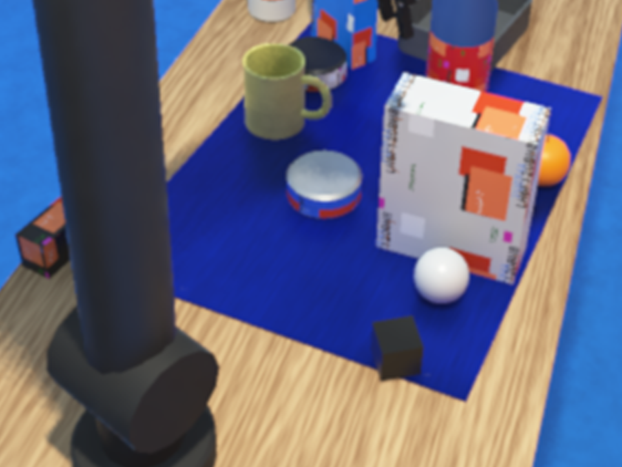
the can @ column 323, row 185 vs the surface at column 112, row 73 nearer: surface at column 112, row 73
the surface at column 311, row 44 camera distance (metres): 1.43
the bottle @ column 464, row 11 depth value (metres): 1.20
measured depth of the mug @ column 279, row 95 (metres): 1.30
